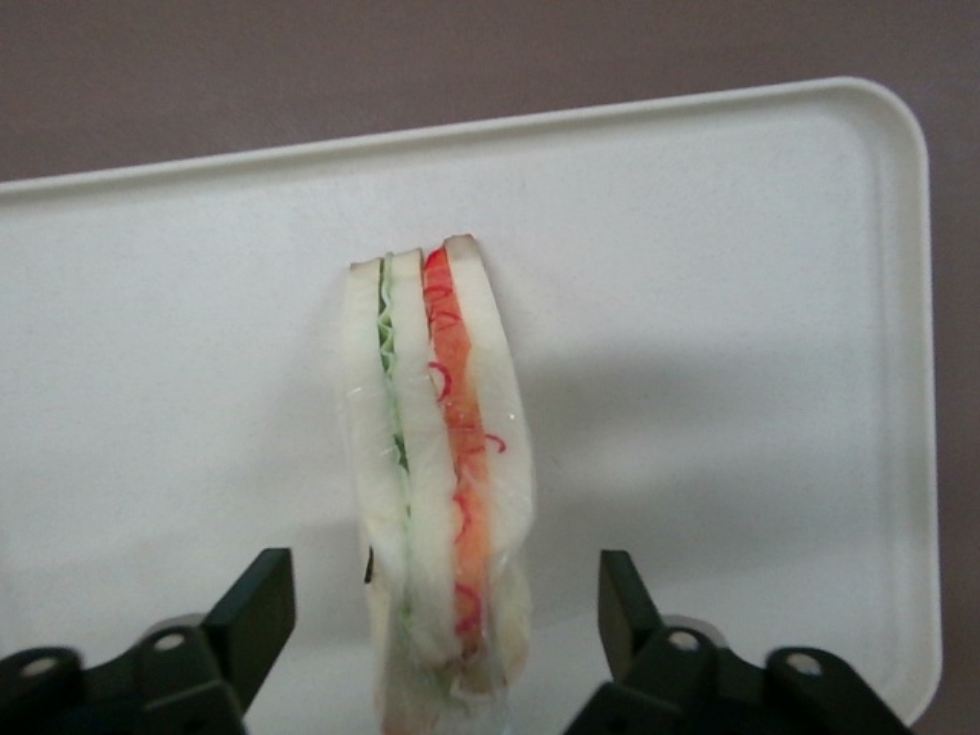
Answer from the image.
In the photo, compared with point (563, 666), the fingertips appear higher.
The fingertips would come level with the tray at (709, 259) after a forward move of 7 cm.
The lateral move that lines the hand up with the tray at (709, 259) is 9 cm to the right.
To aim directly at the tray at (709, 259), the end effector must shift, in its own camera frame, up.
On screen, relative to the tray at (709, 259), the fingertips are lower.
